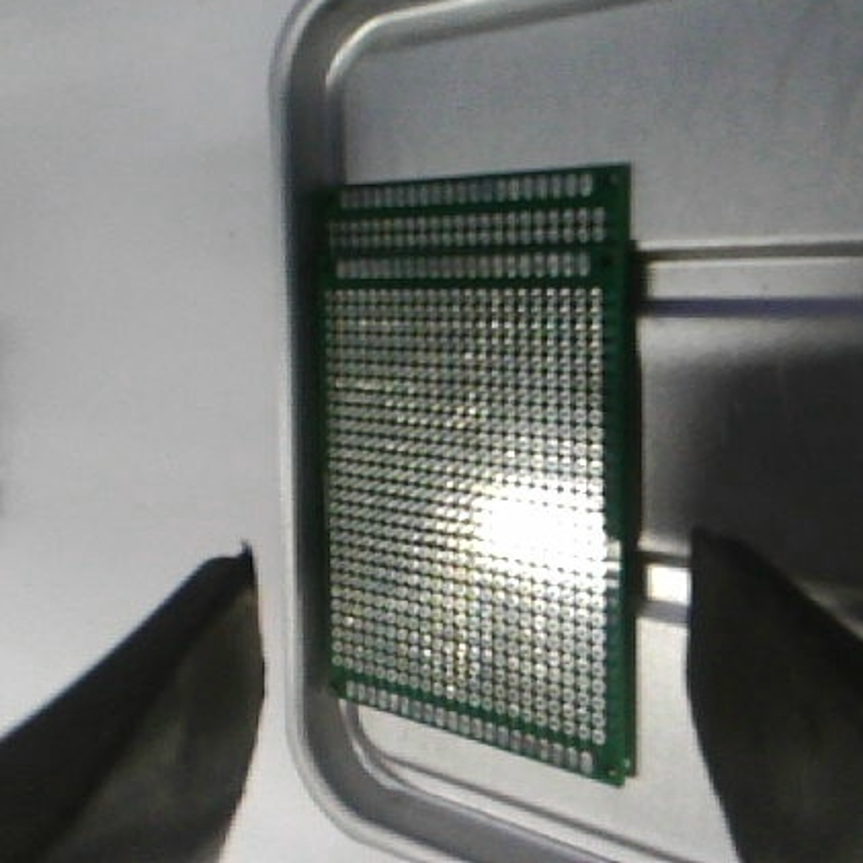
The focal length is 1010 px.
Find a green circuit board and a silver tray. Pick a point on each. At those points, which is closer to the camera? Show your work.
Green circuit board: at (474, 294), depth ≈ 16.1 cm
Silver tray: at (849, 83), depth ≈ 12.5 cm
Depths: 12.5 < 16.1
Answer: silver tray
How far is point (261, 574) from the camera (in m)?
0.203
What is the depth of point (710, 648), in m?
0.107
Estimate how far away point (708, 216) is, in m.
0.138
